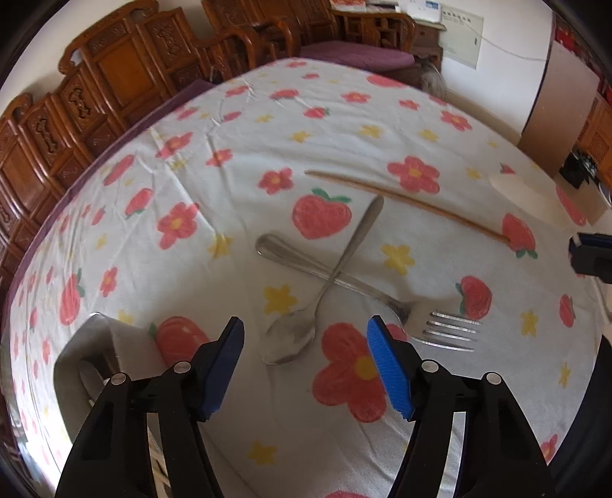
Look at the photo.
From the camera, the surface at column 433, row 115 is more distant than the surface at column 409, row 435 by 0.144 meters.
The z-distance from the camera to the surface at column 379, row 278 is 0.161 meters.
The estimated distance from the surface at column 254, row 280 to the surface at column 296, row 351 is 0.061 meters.
